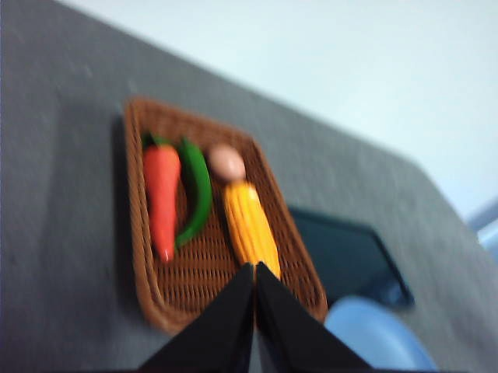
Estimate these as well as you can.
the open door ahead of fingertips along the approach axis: not visible
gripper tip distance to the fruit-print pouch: not found
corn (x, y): column 250, row 222
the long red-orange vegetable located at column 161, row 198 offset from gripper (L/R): left 9.8 cm
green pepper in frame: true
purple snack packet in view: false
